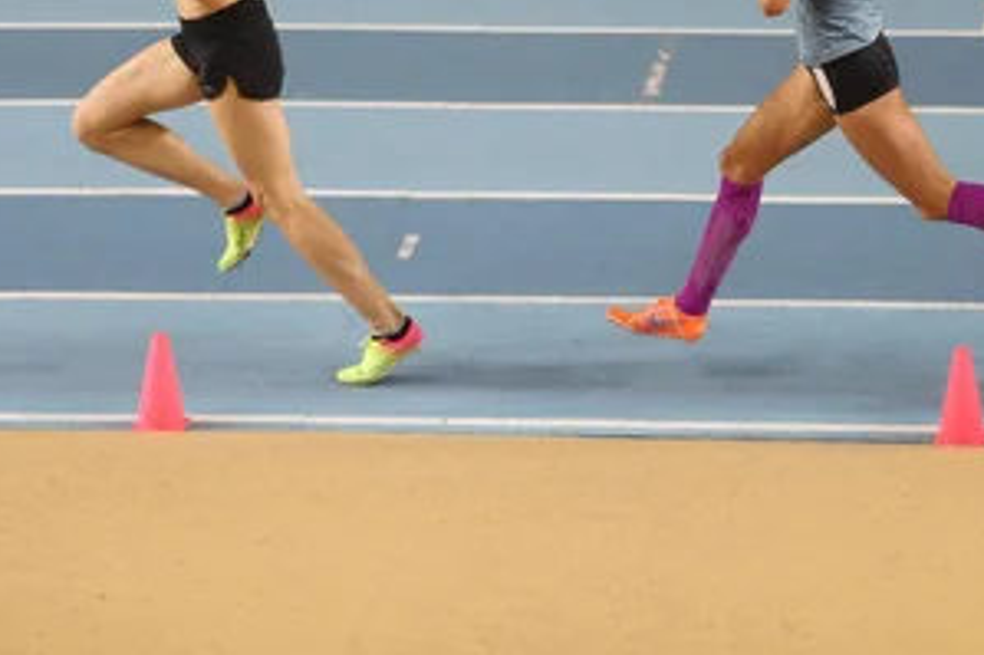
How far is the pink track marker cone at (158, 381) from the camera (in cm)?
1876.6
